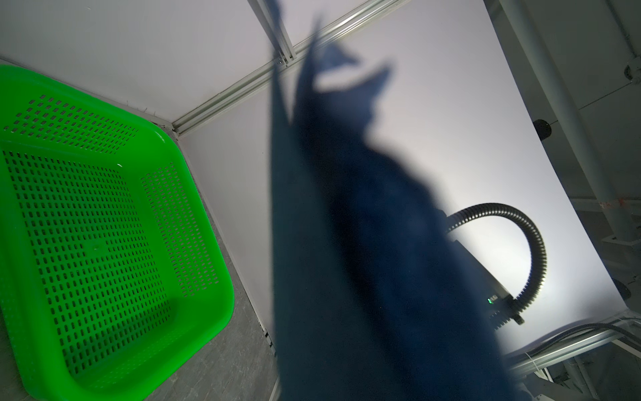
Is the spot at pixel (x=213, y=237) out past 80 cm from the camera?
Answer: No
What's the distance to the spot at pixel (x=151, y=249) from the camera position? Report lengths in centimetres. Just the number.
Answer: 41.7
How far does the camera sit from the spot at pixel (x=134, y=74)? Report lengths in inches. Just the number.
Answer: 18.9
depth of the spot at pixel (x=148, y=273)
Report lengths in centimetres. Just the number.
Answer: 39.3
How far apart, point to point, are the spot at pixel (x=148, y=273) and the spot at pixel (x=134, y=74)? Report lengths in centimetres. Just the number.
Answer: 39.4
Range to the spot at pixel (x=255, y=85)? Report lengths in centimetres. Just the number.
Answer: 67.7
